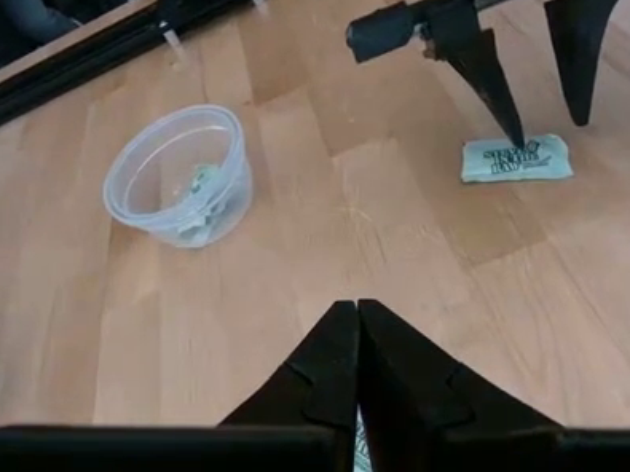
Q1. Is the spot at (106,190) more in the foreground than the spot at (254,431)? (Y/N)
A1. N.

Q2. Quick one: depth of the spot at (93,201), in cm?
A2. Roughly 45.1 cm.

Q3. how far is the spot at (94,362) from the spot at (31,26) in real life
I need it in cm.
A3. Roughly 234.5 cm.

